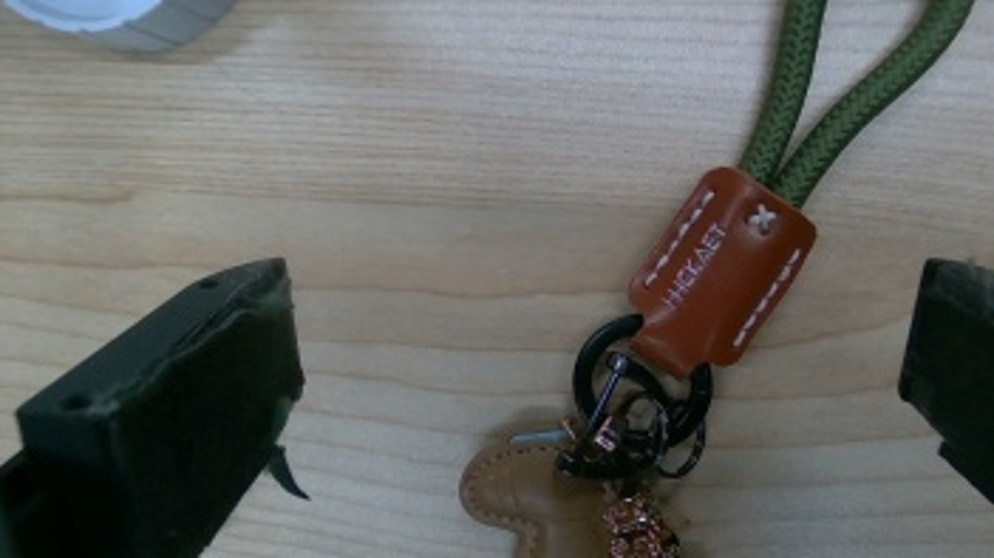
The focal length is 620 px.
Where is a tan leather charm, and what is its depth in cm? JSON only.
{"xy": [709, 284], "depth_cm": 11.4}
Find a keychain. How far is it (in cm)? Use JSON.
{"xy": [559, 485], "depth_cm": 12.5}
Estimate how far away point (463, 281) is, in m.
0.132
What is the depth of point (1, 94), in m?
0.140
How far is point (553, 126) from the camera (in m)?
0.126
